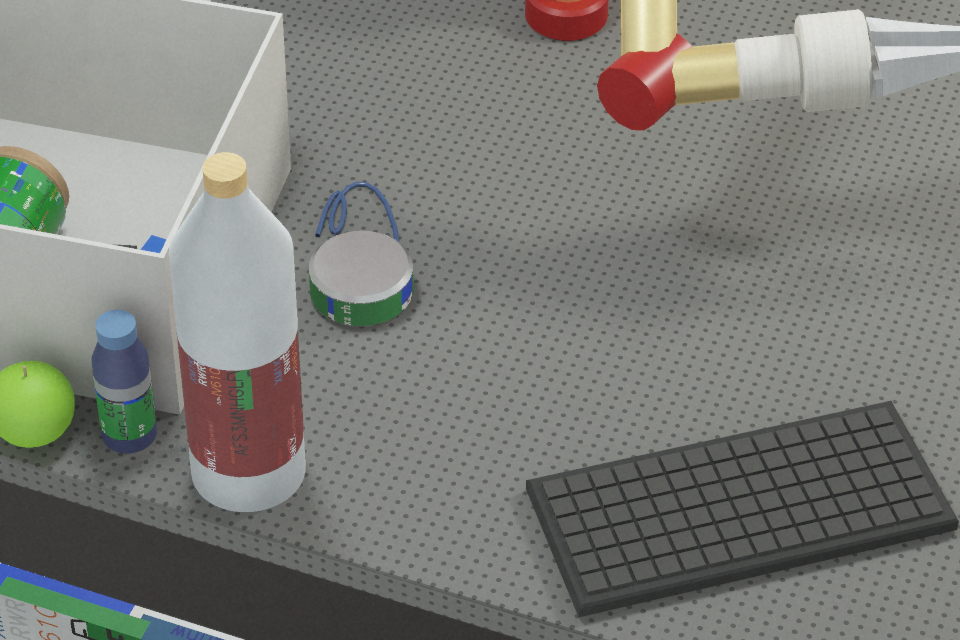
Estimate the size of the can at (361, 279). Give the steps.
Physical span: about 8.3 cm
Endpoints: (309, 279), (412, 279)
Span in pixels = 412 - 309 = 103 px
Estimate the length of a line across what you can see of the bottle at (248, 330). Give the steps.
Physical span: about 8.6 cm
Endpoints: (177, 335), (297, 328)
Span in pixels = sqrt((297 - 177)^2 + (335 - 328)^2) = 120 px
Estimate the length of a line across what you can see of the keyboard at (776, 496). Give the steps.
Physical span: about 30.2 cm
Endpoints: (551, 549), (925, 462)
Span in pixels = sqrt((925 - 551)^2 + (549 - 462)^2) = 384 px
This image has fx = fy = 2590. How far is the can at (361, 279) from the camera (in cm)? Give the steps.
Distance = focal length * physical span / span in pixels = 2590 * 8.3 / 103 = 208.7 cm
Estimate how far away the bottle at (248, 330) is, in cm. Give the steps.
Distance = focal length * physical span / span in pixels = 2590 * 8.6 / 120 = 185.6 cm
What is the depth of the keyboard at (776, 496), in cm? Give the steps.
Distance = focal length * physical span / span in pixels = 2590 * 30.2 / 384 = 203.7 cm
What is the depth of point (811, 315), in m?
2.123
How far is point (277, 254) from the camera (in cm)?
181.4
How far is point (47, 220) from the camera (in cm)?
210.4
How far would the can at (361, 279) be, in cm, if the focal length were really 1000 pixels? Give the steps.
Distance = focal length * physical span / span in pixels = 1000 * 8.3 / 103 = 80.6 cm
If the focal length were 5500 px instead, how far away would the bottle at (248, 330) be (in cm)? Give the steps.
Distance = focal length * physical span / span in pixels = 5500 * 8.6 / 120 = 394.2 cm
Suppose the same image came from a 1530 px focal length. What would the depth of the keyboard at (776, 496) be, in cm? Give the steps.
Distance = focal length * physical span / span in pixels = 1530 * 30.2 / 384 = 120.3 cm
